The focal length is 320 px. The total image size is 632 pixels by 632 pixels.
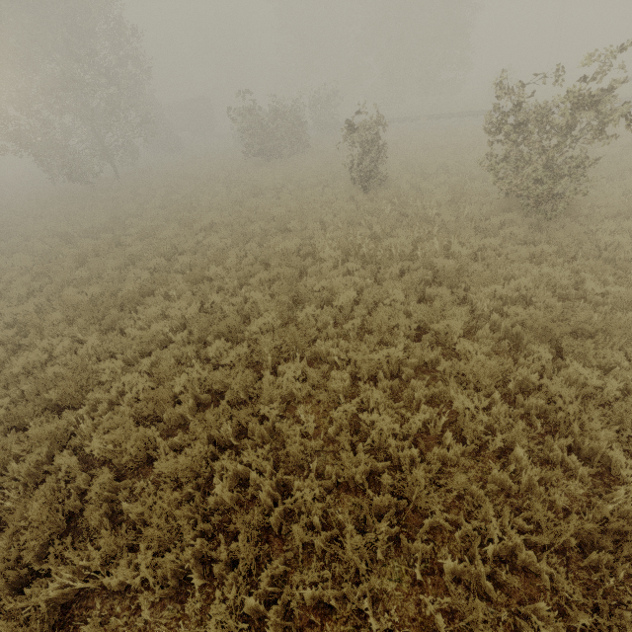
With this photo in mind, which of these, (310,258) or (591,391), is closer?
(591,391)

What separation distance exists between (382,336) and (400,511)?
124 inches

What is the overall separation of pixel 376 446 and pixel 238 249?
8.62 m

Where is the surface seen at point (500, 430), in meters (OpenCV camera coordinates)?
(2.64, 1.64, 4.53)

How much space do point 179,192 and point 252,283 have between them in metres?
15.0

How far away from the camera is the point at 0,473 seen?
5.30m

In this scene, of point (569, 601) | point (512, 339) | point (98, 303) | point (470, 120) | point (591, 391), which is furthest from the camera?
point (470, 120)

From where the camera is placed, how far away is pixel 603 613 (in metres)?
2.86

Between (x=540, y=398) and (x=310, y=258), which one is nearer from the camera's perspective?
(x=540, y=398)

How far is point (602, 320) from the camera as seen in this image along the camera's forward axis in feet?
18.4

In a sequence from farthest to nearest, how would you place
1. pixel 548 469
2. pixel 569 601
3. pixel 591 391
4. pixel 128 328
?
1. pixel 128 328
2. pixel 591 391
3. pixel 548 469
4. pixel 569 601

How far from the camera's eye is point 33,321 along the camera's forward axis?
28.5 ft

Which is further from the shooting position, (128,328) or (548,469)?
(128,328)

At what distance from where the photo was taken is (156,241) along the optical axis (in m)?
13.4

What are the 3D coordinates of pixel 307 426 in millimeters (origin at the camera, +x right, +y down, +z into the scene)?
(-140, 1835, 5266)

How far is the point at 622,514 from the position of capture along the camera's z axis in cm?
353

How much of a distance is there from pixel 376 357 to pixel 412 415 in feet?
3.56

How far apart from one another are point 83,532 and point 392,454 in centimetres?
445

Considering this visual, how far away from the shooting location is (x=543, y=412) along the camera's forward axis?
4.80 m

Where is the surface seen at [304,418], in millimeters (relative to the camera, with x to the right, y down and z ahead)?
(-183, 1650, 5102)

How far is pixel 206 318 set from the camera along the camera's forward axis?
24.5ft
